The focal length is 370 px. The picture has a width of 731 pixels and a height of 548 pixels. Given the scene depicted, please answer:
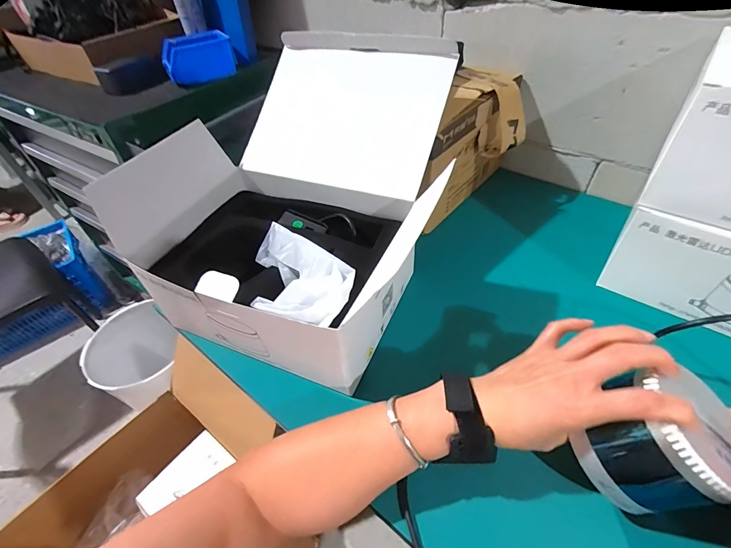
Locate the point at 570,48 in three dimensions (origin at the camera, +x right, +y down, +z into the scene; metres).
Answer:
(0.297, -0.326, 0.528)

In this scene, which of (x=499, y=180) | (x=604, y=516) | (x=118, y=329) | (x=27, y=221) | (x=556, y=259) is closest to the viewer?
(x=604, y=516)

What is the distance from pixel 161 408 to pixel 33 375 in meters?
0.95

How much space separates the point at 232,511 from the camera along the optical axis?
0.936ft

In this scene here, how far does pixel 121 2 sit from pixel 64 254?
1.11 m

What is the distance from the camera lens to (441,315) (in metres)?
0.48

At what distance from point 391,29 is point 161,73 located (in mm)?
477

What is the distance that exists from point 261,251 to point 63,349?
1588mm

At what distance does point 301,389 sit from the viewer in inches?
23.21

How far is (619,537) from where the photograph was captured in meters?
0.30

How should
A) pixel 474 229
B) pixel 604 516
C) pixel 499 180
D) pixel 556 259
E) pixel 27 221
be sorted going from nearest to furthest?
1. pixel 604 516
2. pixel 556 259
3. pixel 474 229
4. pixel 499 180
5. pixel 27 221

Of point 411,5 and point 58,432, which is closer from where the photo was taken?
point 411,5

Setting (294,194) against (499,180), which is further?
(499,180)

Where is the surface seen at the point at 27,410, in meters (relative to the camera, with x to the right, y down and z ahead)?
(-1.136, 0.459, 1.230)

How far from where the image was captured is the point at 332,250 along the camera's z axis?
43.0 centimetres

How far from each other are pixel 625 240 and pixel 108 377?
1.36 metres

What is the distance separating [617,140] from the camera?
0.57 meters

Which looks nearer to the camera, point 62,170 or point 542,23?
point 542,23

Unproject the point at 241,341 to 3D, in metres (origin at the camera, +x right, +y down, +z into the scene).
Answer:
(-0.140, 0.077, 0.415)

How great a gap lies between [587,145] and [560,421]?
0.50 metres

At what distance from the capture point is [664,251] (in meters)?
0.41

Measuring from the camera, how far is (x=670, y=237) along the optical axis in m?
0.40

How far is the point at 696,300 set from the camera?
42.3cm
